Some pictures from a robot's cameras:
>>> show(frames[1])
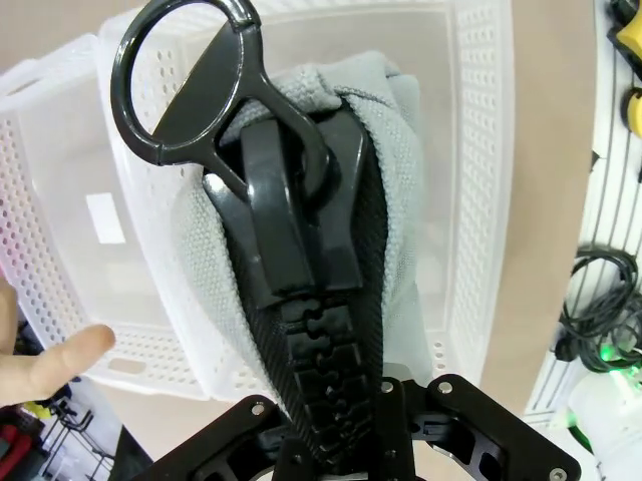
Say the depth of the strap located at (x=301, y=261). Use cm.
6.7 centimetres
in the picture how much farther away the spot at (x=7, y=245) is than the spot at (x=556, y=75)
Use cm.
6.9 centimetres
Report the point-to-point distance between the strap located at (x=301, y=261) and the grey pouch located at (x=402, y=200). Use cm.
2.8 centimetres
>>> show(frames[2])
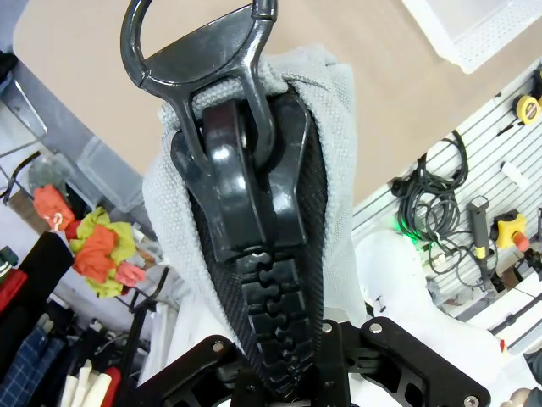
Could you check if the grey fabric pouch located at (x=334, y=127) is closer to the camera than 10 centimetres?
yes
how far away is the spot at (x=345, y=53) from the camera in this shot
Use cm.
34.7 centimetres
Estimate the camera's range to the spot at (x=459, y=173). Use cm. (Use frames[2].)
58.1 centimetres
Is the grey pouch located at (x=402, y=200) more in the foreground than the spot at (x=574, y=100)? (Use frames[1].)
yes
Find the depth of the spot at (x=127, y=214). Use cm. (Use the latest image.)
155.0 centimetres
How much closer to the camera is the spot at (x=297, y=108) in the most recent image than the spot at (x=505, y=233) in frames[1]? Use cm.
11.0 centimetres
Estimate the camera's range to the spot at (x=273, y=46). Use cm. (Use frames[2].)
34.3 centimetres
